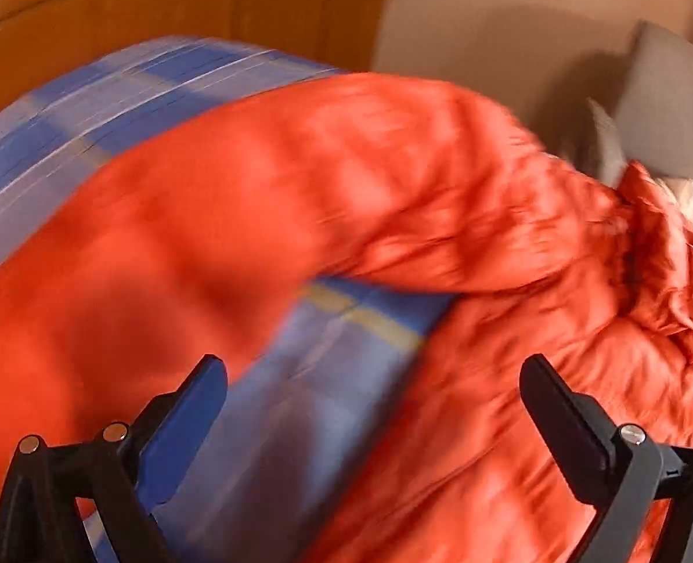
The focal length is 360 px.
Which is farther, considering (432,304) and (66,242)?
(432,304)

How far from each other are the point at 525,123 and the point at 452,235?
4.126ft

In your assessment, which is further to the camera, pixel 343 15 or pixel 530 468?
pixel 343 15

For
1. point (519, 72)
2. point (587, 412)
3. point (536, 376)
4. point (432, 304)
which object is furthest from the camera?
point (519, 72)

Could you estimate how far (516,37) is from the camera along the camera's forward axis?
95.7cm

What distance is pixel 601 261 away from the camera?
22.7 centimetres

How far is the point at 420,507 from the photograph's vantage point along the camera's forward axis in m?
0.115

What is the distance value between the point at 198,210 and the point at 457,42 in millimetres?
1398

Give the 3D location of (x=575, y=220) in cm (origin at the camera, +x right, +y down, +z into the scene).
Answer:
(18.0, -4.6, 23.8)

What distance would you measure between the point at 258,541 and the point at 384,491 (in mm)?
60

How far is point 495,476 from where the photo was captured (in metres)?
0.126

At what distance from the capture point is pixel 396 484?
0.123m

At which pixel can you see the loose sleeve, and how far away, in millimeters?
[151,242], 129 millimeters

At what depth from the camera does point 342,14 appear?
100.2 cm

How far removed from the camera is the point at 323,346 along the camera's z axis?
0.185 meters

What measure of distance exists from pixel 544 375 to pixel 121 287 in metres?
0.147

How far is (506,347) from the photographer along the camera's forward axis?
6.83 inches

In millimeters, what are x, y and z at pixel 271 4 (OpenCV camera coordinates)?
(-223, -761, 758)
